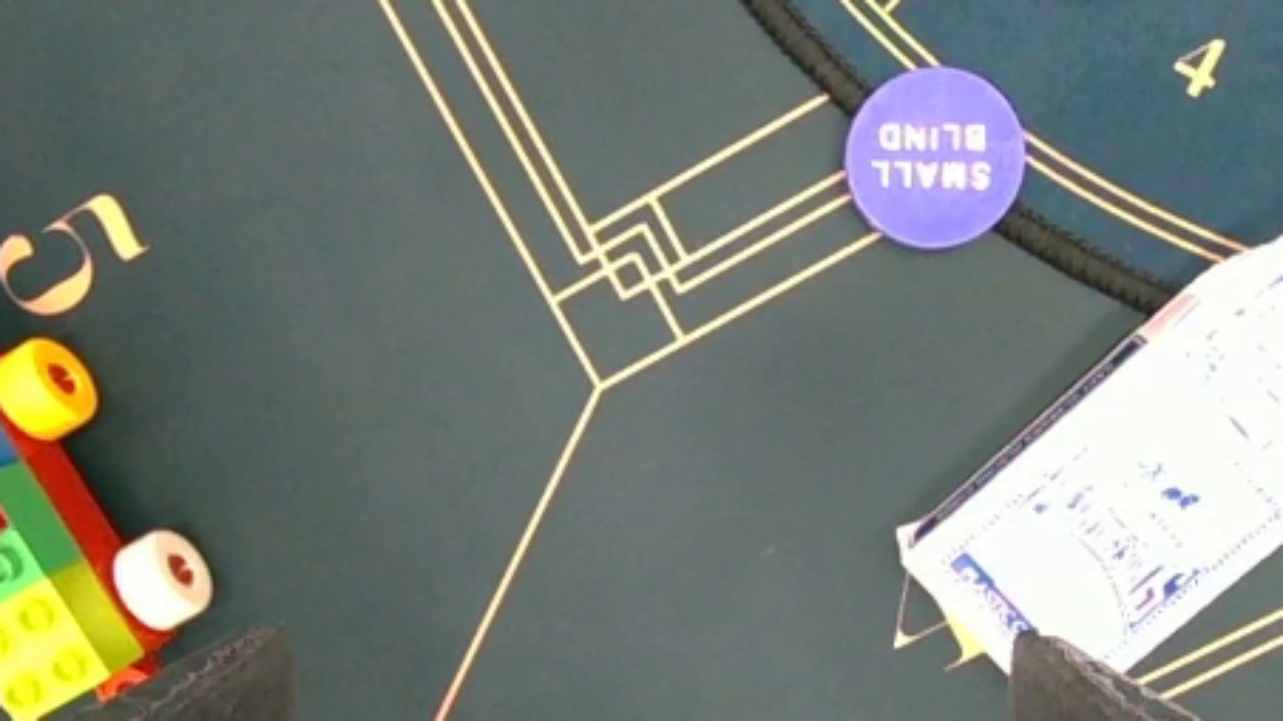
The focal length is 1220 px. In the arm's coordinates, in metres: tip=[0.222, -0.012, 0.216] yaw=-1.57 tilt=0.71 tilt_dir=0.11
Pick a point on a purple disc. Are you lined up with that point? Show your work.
Purple disc: at (932, 137)
Going straight down, the gripper lands at: (749, 438)
Gap right in the image ≈ 0.048 m
Gap up in the image ≈ 0.082 m
Image right, in the arm's axes = (cos(yaw), sin(yaw)) = (cos(-1.57), sin(-1.57)) = (0.001, -1.000)
Image up, in the arm's axes = (-sin(yaw), cos(yaw)) = (1.000, 0.001)
Move = gap right × image right + gap up × image up = 0.048 × (0.001, -1.000) + 0.082 × (1.000, 0.001) = (0.082, -0.048) m
New position = tip + move = (0.222, -0.012) + (0.082, -0.048) = (0.304, -0.060) m
Distance to move = √(0.082² + (-0.048)²) = 0.095 m
Lined up (within 0.02 m)? 0.095 ≥ 0.02, so no
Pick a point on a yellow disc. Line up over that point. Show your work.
Yellow disc: at (46, 398)
Going straight down, the gripper lands at: (749, 438)
Gap right in the image ≈ -0.196 m
Gap up in the image ≈ 0.011 m
Image right, in the arm's axes = (cos(yaw), sin(yaw)) = (cos(-1.57), sin(-1.57)) = (0.001, -1.000)
Image up, in the arm's axes = (-sin(yaw), cos(yaw)) = (1.000, 0.001)
Move = gap right × image right + gap up × image up = -0.196 × (0.001, -1.000) + 0.011 × (1.000, 0.001) = (0.011, 0.196) m
New position = tip + move = (0.222, -0.012) + (0.011, 0.196) = (0.233, 0.184) m
Distance to move = √(0.011² + 0.196²) = 0.196 m
Lined up already (within 0.02 m)? 0.196 ≥ 0.02, so no
